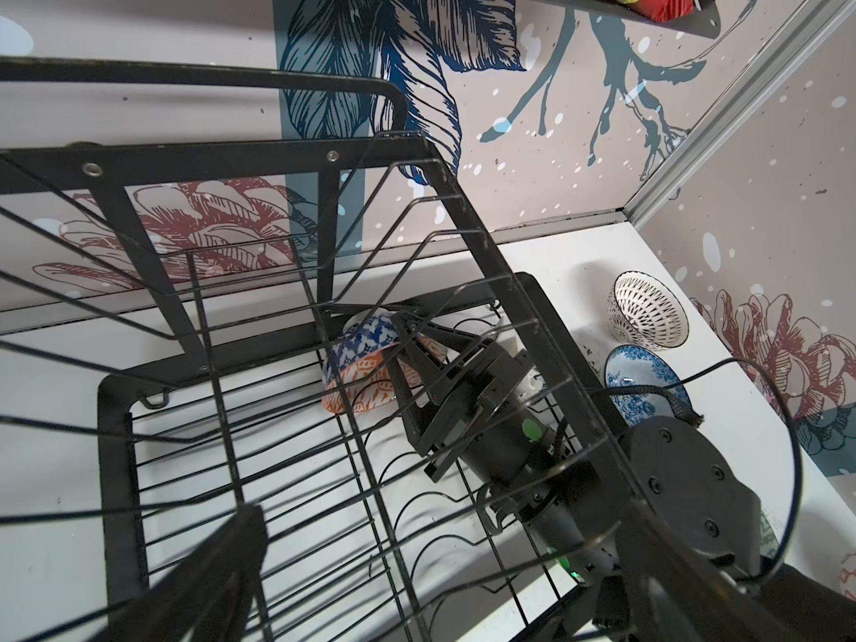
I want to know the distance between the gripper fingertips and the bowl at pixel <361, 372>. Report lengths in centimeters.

21.3 cm.

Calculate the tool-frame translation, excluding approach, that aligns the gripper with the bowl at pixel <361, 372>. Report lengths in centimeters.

6.1 cm to the left; 8.6 cm down.

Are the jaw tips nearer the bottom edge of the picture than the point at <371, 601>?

No.

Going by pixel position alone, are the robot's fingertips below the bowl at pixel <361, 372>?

Yes.

